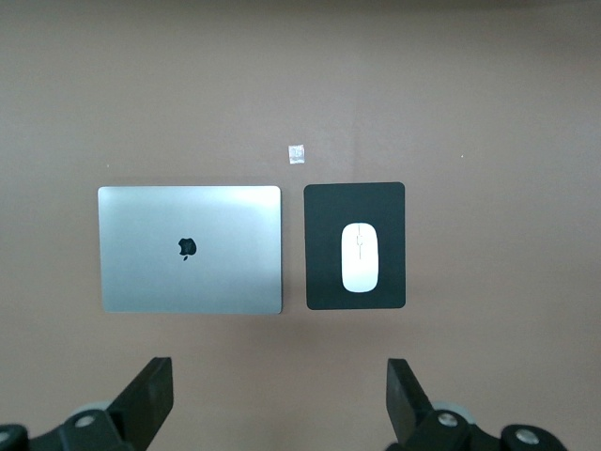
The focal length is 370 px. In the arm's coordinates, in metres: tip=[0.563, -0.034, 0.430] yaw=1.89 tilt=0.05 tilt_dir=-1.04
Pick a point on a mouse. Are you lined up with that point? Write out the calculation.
Mouse: at (360, 258)
Where the gripper would land: (311, 241)
Offset right in the picture ≈ 0.079 m
Offset up in the picture ≈ -0.030 m
Picture right, in the arm's axes = (cos(yaw), sin(yaw)) = (cos(1.89), sin(1.89)) = (-0.314, 0.949)
Picture up, in the arm's axes = (-sin(yaw), cos(yaw)) = (-0.949, -0.314)
Move = offset right * picture right + offset up * picture up = 0.079 * (-0.314, 0.949) + (-0.030) * (-0.949, -0.314) = (0.004, 0.084) m
Goal = tip + move = (0.563, -0.034) + (0.004, 0.084) = (0.567, 0.050) m
Distance to move = sqrt(0.004^2 + 0.084^2) = 0.084 m
Lined up (within 0.02 m)? 0.084 >= 0.02, so no
